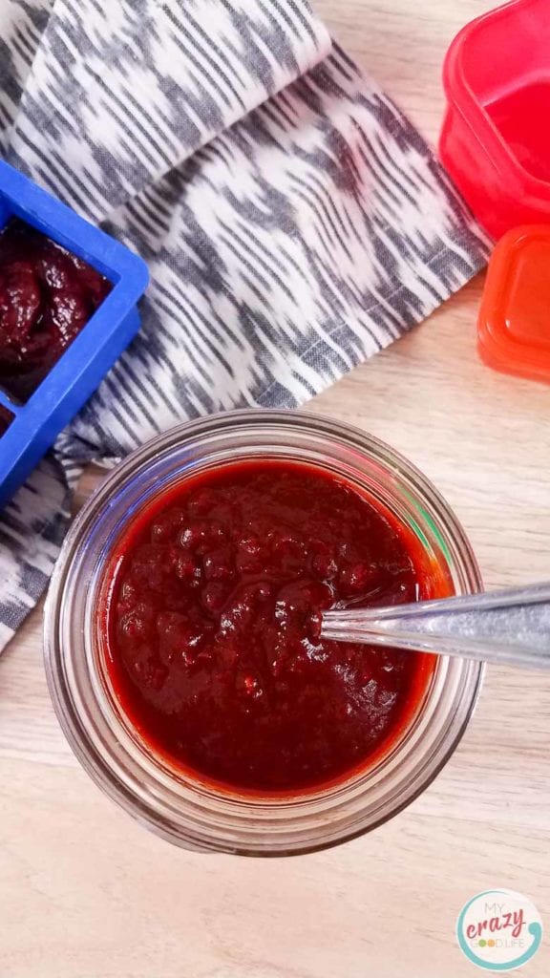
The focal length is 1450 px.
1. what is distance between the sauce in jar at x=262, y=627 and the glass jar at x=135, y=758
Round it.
4 centimeters
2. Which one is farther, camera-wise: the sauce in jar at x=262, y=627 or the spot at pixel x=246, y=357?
the spot at pixel x=246, y=357
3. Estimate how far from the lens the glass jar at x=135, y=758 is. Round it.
28 centimeters
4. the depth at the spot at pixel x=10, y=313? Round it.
30 centimeters
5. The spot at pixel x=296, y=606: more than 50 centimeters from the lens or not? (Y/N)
N
